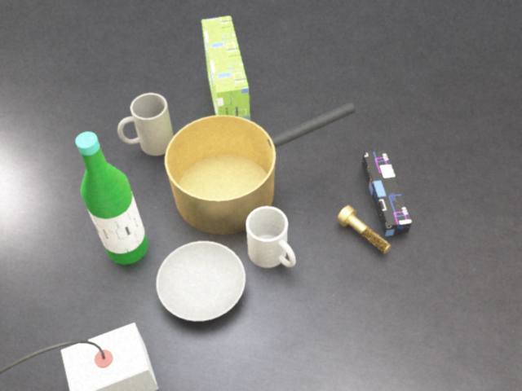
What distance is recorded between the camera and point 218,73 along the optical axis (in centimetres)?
113.3

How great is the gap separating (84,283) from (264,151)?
41.2 centimetres

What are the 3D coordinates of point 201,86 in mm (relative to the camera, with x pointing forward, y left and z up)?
(1349, 136, 246)

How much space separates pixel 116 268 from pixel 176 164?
0.227 meters

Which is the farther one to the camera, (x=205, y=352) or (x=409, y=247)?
(x=409, y=247)

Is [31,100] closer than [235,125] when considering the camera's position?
No

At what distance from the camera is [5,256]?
1100 mm

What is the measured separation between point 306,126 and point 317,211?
16.6cm

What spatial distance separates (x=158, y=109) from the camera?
1.217m

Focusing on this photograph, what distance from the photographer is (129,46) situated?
4.703 feet

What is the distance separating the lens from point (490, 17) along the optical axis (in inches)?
57.98

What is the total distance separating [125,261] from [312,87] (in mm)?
576

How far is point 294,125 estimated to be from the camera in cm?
127.6

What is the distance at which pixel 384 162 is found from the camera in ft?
3.824

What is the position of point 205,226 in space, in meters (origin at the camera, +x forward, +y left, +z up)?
(1.106, 0.104, -0.058)

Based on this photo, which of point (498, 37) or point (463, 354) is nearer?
point (463, 354)

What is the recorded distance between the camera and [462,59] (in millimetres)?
1386
